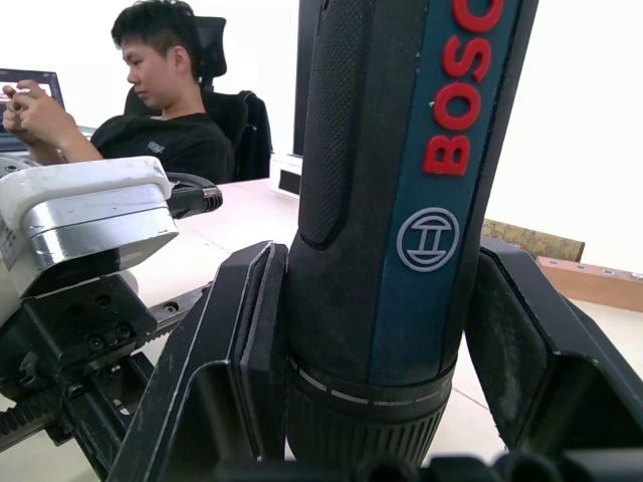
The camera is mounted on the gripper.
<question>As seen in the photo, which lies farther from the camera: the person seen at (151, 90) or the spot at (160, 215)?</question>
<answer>The person seen at (151, 90)</answer>
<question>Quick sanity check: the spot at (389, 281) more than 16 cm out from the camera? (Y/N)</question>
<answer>N</answer>
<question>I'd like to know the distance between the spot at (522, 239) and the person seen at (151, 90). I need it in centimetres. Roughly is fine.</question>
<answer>85 cm</answer>
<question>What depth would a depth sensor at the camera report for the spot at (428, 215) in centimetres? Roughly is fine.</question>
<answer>6 cm</answer>
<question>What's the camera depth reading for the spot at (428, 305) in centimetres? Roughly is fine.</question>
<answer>7 cm</answer>
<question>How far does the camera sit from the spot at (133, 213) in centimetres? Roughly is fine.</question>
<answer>12 cm</answer>
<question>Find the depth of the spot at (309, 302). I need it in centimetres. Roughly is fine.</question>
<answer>7 cm</answer>
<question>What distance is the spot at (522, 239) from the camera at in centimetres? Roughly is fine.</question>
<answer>53 cm</answer>
